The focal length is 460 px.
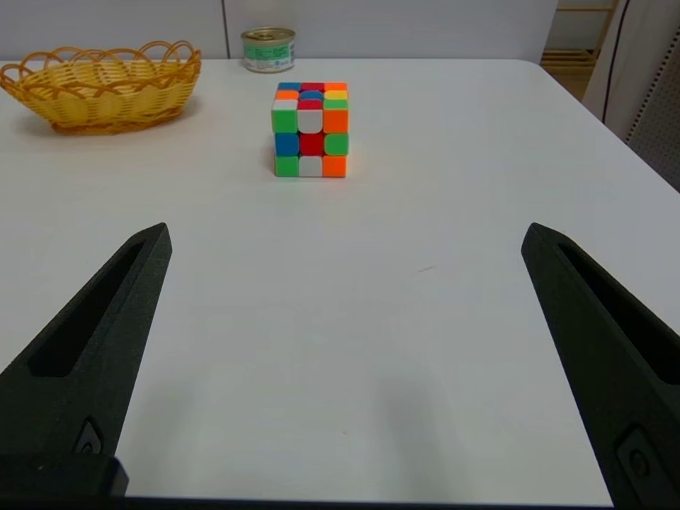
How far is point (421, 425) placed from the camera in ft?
0.714

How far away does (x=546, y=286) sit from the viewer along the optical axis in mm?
122

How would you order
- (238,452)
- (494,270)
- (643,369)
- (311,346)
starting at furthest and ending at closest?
(494,270), (311,346), (238,452), (643,369)

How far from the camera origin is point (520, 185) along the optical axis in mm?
386

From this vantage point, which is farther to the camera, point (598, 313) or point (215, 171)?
point (215, 171)

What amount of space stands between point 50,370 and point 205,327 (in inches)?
6.93

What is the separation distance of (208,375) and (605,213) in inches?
12.28

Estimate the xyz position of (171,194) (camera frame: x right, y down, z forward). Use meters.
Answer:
(-0.134, -0.048, 0.351)

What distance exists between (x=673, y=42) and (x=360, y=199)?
113.9 cm

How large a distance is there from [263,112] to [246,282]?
10.28 inches

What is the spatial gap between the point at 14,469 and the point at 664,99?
57.69 inches

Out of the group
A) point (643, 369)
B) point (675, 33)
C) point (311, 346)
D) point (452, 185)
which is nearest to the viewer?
point (643, 369)

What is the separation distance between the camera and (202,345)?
243 mm

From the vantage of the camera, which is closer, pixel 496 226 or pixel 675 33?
pixel 496 226

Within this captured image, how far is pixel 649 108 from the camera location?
1.204m

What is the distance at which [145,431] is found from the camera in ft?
0.671

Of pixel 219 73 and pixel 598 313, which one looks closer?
pixel 598 313

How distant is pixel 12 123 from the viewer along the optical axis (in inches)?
17.28

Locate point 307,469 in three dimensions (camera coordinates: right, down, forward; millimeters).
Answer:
(-14, 93, 197)

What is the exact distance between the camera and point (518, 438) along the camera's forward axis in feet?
0.707

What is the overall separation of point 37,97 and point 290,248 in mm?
274

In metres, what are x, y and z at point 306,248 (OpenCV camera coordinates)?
(-0.023, -0.004, 0.310)

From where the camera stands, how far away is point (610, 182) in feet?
1.297
